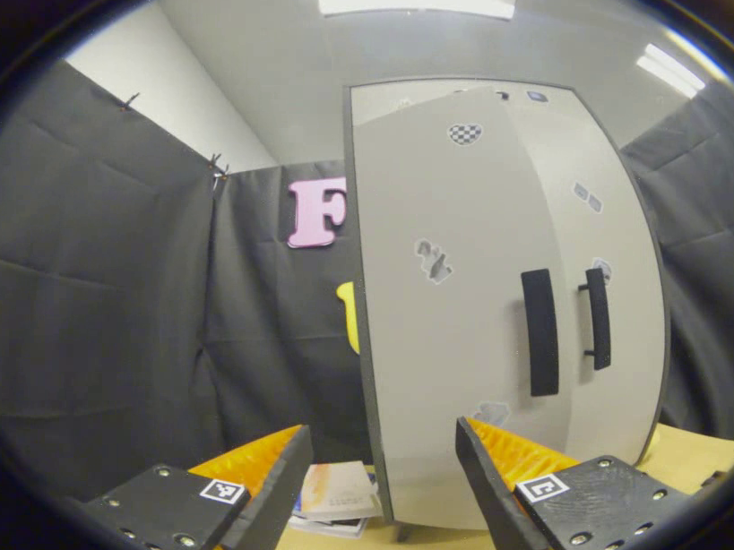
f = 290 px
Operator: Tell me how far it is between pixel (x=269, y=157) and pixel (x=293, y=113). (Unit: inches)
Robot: about 27.1 inches
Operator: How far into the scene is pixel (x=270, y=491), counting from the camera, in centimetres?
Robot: about 6.6 centimetres
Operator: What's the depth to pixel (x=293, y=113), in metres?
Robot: about 2.260 metres
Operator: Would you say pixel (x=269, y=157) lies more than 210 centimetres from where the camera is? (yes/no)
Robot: yes
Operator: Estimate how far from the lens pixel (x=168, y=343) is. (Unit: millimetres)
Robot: about 729 millimetres
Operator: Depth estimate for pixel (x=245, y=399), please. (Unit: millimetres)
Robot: about 860 millimetres
